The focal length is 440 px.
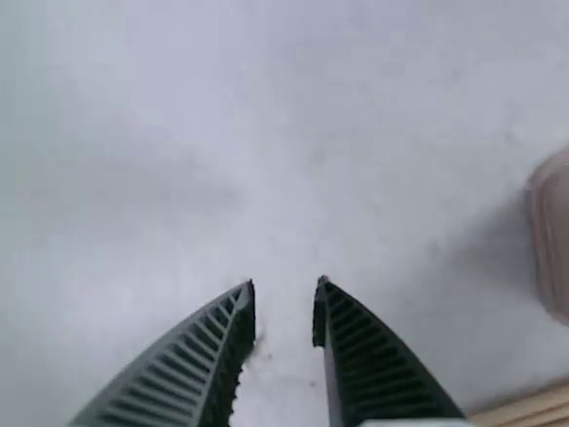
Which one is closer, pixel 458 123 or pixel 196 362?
pixel 196 362

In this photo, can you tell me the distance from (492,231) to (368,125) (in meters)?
0.064

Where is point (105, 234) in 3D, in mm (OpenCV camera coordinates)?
(-71, 8, 174)

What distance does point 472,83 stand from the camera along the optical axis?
0.536 feet

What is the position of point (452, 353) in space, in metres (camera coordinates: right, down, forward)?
(0.069, 0.057, 0.184)

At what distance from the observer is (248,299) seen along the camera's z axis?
12.4 centimetres

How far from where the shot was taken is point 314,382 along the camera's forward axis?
0.188 meters

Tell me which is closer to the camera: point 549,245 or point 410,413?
point 410,413

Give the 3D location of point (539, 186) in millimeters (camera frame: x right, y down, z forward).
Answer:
(96, -10, 171)

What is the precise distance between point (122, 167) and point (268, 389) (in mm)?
109

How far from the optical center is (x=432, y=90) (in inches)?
6.44

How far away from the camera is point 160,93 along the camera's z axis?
0.165m

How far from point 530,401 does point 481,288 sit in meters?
0.053

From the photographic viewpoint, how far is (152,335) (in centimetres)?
18.1

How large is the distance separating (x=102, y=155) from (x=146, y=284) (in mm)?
54

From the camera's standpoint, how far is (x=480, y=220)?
0.568ft

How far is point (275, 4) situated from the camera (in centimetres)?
15.9

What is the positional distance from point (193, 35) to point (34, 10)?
59 millimetres

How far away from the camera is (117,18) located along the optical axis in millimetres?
160
